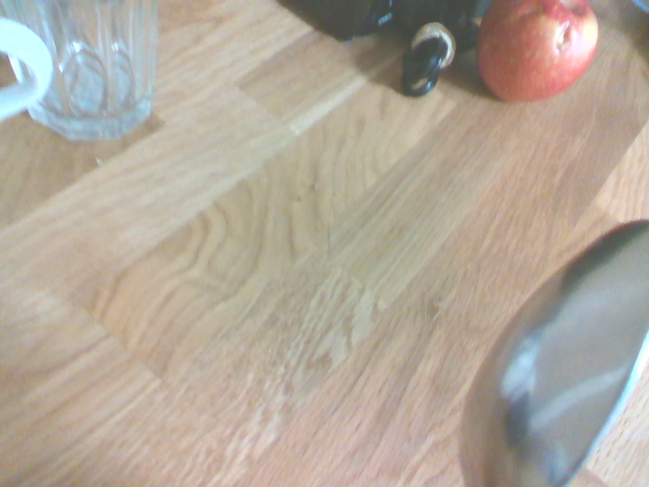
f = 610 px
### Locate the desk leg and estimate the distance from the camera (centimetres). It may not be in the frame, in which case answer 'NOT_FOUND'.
NOT_FOUND

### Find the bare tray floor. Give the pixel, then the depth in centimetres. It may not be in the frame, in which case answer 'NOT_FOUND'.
NOT_FOUND

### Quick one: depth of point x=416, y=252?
31.4 cm

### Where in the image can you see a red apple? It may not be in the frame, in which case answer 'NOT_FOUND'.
x=537, y=47

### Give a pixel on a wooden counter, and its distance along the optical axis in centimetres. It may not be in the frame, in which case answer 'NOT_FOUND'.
x=254, y=253, 29.2 cm

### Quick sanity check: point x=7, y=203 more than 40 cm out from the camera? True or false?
false

